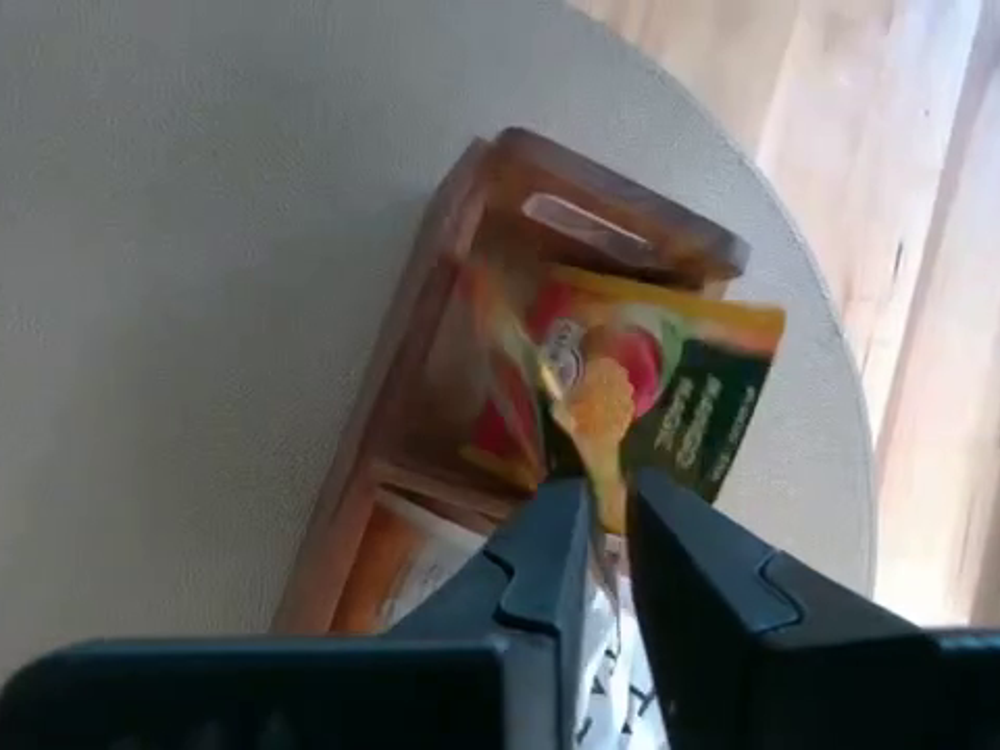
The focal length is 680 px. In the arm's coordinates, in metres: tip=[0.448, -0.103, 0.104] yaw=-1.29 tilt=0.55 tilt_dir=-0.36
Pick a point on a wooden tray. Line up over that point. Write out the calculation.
Wooden tray: pixel (530, 201)
Where the gripper would land: (464, 458)
Error right in the picture: about 0.003 m
Error up in the picture: about 0.065 m
Picture right, in the arm's axes = (cos(yaw), sin(yaw)) = (cos(-1.29), sin(-1.29)) = (0.277, -0.961)
Picture up, in the arm's axes = (-sin(yaw), cos(yaw)) = (0.961, 0.277)
Move = error right * picture right + error up * picture up = 0.003 * (0.277, -0.961) + 0.065 * (0.961, 0.277) = (0.063, 0.015) m
Goal = tip + move = (0.448, -0.103) + (0.063, 0.015) = (0.511, -0.088) m
Distance to move = sqrt(0.063^2 + 0.015^2) = 0.065 m
Lined up before the move (within 0.02 m)? 0.065 >= 0.02, so no
